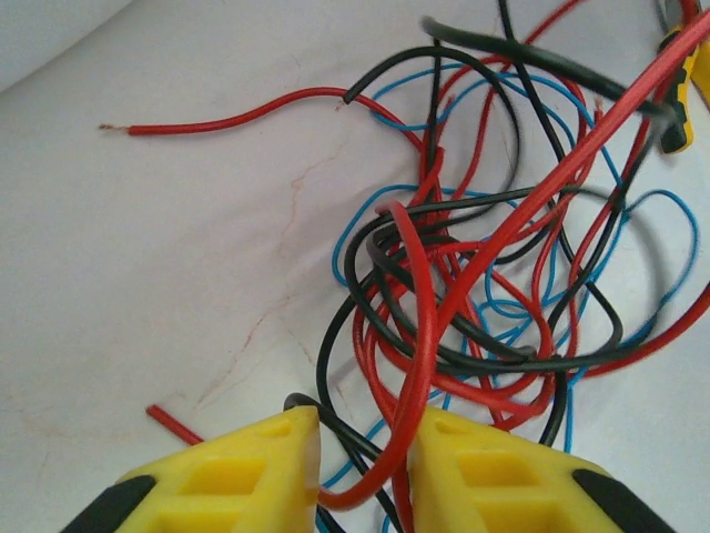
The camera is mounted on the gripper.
### Which is further into the scene, the spot at pixel <266, 408> or the spot at pixel <288, 121>?
the spot at pixel <288, 121>

### Find the depth of the spot at pixel <298, 369>. In cm, please.
14 cm

### Measured from the camera, is the spot at pixel <579, 100> farther than the spot at pixel <300, 199>? True or false?
true

